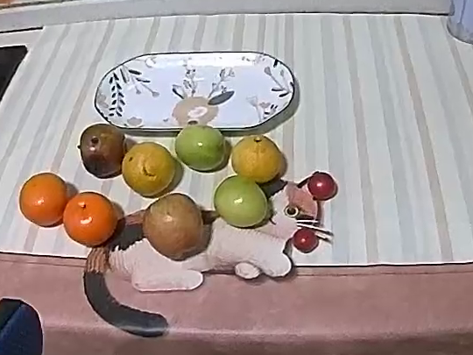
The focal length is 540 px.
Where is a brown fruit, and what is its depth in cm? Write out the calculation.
Position in the image: (173, 223)
Edge pixels: (160, 197), (189, 256)
Size in the image = √((189 − 160)² + (256 − 197)²) = 66 px
Actual size ≈ 7.0 cm
Depth = focal length × actual size ÷ size in the image = 540 × 7.0 ÷ 66 = 57.3 cm
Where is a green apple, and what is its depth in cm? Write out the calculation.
Position in the image: (242, 203)
Edge pixels: (221, 182), (261, 223)
Size in the image = √((261 − 221)² + (223 − 182)²) = 57 px
Actual size ≈ 6.3 cm
Depth = focal length × actual size ÷ size in the image = 540 × 6.3 ÷ 57 = 59.7 cm
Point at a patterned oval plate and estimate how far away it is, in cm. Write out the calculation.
Position in the image: (164, 88)
Edge pixels: (95, 91), (294, 91)
Size in the image = 294 − 95 = 199 px
Actual size ≈ 28.3 cm
Depth = focal length × actual size ÷ size in the image = 540 × 28.3 ÷ 199 = 76.8 cm
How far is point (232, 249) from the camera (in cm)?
59.5
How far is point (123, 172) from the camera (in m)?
0.625
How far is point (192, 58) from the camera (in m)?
0.790
